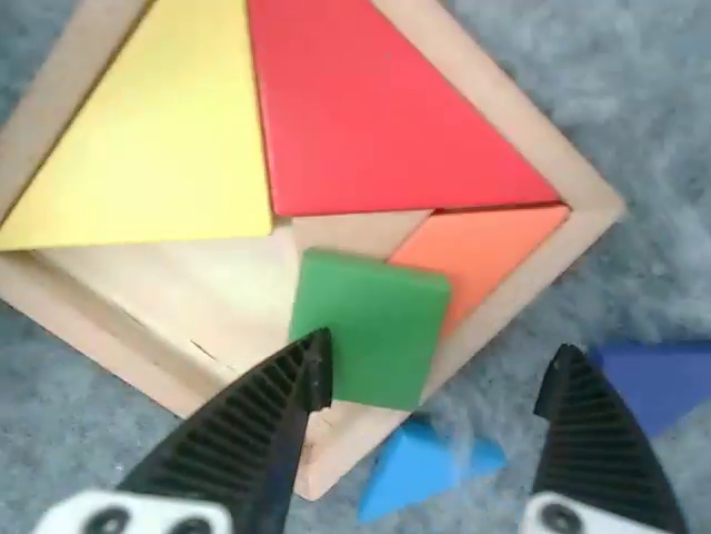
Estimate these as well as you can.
Let me know the depth of the yellow triangle at (x=159, y=158).

I'd say 118 mm.

The green square — how wide is it in reality?

36 mm, roughly.

Which is the more distant of the wooden tray and the red triangle at (x=369, y=132)?

The farther one is the wooden tray.

